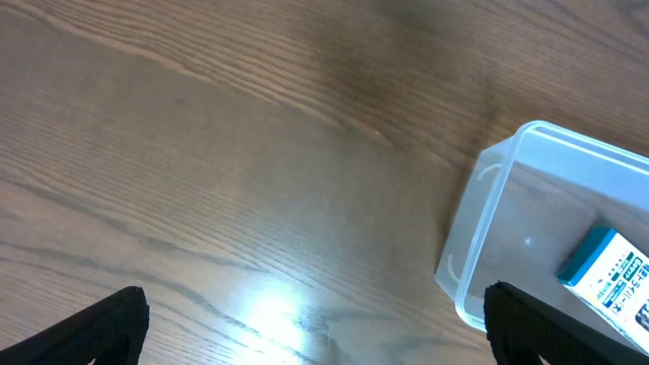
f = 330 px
So how far away from us is the point at [615, 65] in this picture (centimetres)? Reply in plain English.
Answer: Depth: 38.0 cm.
How far away does the point at [423, 313] sit from the point where this was shot (centimetres)? Reply in plain English.
Answer: The camera is 36.7 cm from the point at [423, 313].
Tell me the distance between the camera and the point at [377, 118]. [centimetres] Reply in plain English.
Answer: It's about 37.9 cm away.
The point at [124, 208] — depth (centimetres)? Reply in plain English.
Answer: I'd estimate 37.5 cm.
